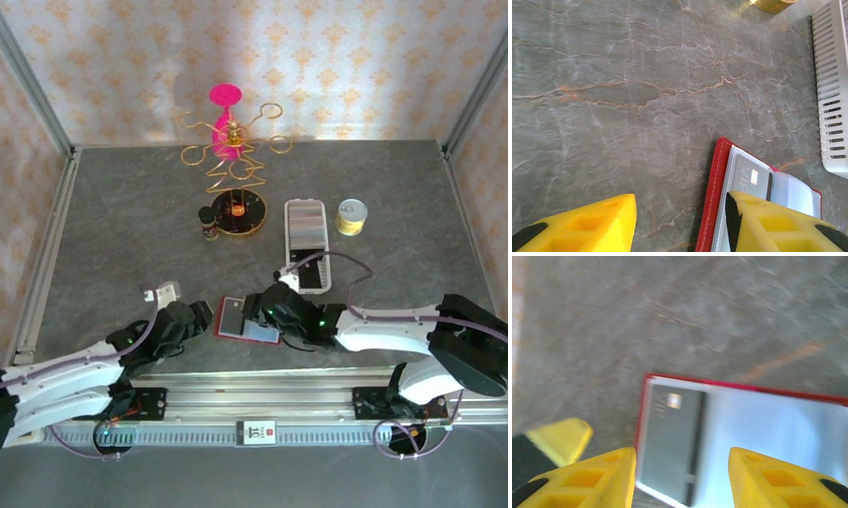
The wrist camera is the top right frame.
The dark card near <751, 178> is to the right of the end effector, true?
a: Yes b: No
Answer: a
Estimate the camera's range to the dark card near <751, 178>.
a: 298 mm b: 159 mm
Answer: b
